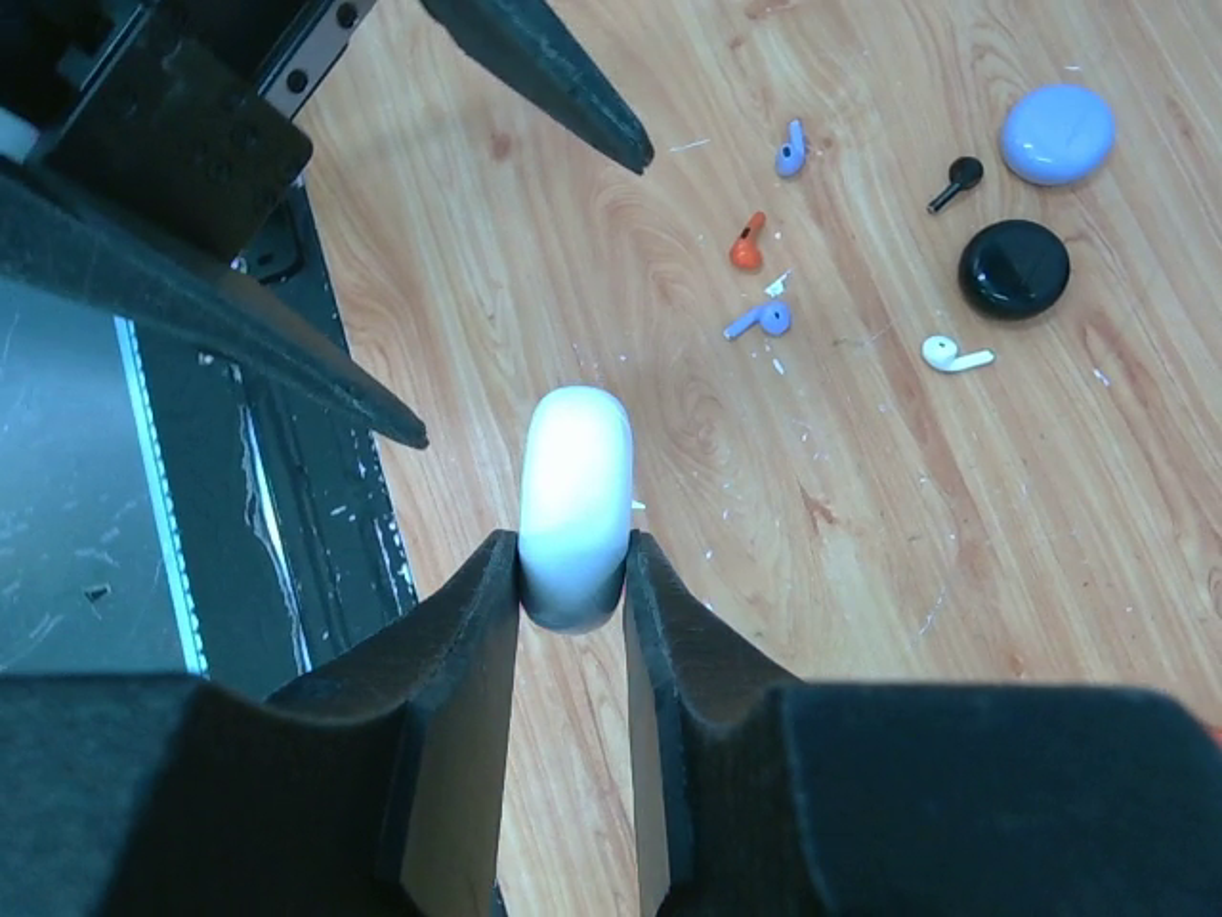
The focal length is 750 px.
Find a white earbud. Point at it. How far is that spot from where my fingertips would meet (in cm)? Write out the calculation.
Where the fingertips would meet: pixel (573, 551), depth ≈ 14.9 cm
White earbud: pixel (940, 352), depth ≈ 35.7 cm
Ahead = object depth - fingertip depth = 35.7 - 14.9 = 20.8 cm
Right of the fingertips ≈ 16.8 cm
Down from the fingertips ≈ -6.8 cm
Total distance = sqrt(ahead^2 + right^2 + down^2) = sqrt(20.8^2 + 16.8^2 + (-6.8)^2) = 27.6 cm
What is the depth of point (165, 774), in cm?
3.3
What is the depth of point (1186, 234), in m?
0.358
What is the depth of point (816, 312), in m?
0.376
